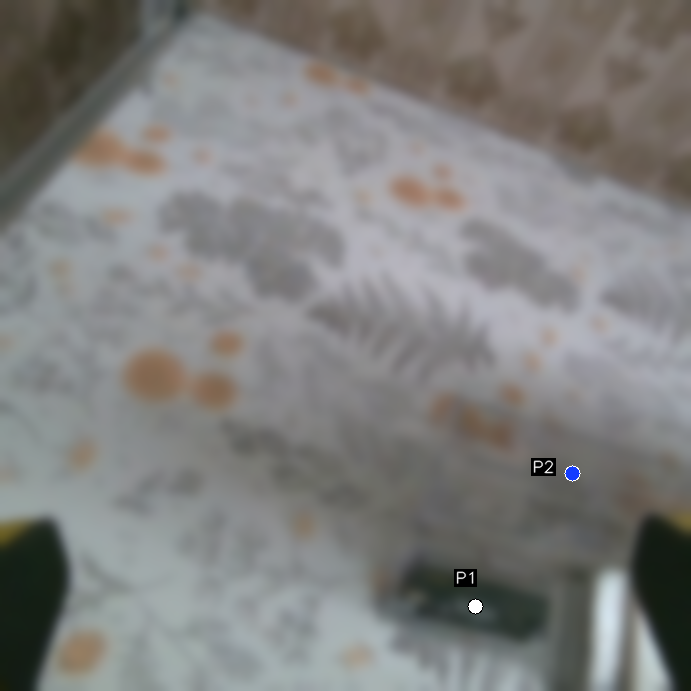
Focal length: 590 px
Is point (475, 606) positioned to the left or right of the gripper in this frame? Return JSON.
{"estimate": "right"}

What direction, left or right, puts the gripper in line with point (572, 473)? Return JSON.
{"estimate": "right"}

